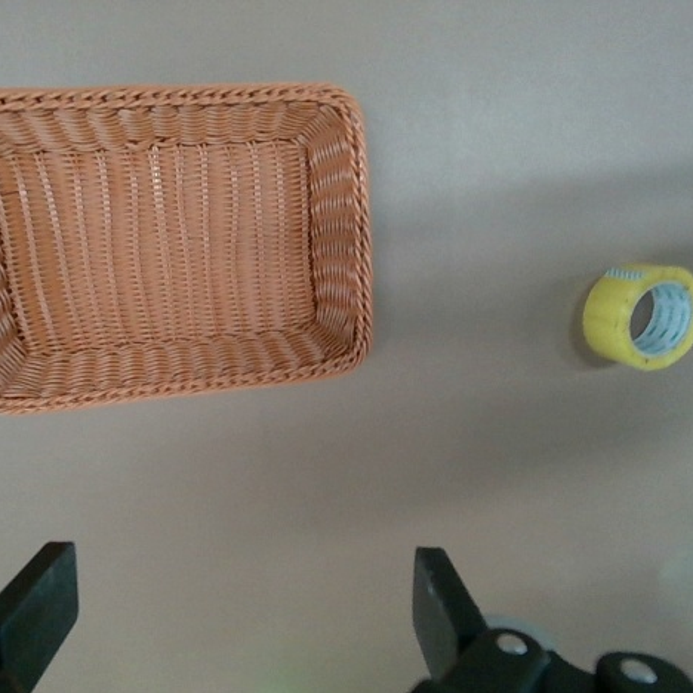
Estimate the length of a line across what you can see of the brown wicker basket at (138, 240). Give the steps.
Actual size ≈ 24.3 cm
Opposite edges: (134, 87), (148, 396)
Size in the image = sqrt((148 - 134)^2 + (396 - 87)^2) = 309 px
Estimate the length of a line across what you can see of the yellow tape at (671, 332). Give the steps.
Actual size ≈ 10.3 cm
Opposite edges: (628, 363), (658, 267)
Size in the image = sqrt((658 - 628)^2 + (363 - 267)^2) = 101 px
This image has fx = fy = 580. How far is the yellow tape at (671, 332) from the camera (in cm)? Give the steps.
Distance from the camera = focal length * actual size / size in the image = 580 * 10.3 / 101 = 59.1 cm
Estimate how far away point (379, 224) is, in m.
0.557
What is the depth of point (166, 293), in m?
0.525
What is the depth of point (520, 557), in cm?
69.5
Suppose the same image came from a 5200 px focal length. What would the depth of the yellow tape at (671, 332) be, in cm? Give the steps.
Distance from the camera = focal length * actual size / size in the image = 5200 * 10.3 / 101 = 530.3 cm
